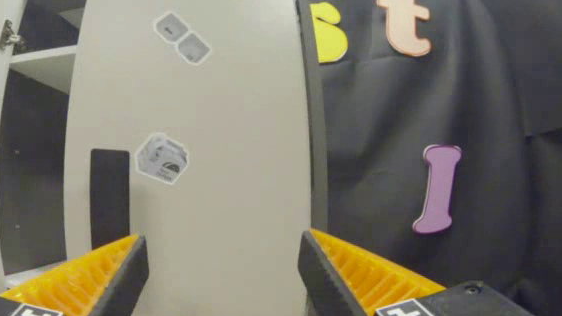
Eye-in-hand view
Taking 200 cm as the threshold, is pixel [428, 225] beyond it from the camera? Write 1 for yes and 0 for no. 0
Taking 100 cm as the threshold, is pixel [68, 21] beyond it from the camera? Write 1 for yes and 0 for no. 0
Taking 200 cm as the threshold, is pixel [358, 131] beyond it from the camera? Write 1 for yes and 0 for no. 0
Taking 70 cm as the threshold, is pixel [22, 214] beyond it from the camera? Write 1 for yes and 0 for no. 0
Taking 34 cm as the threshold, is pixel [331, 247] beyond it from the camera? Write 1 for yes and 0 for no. 0
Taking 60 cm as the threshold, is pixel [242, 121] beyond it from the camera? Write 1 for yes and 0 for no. 0
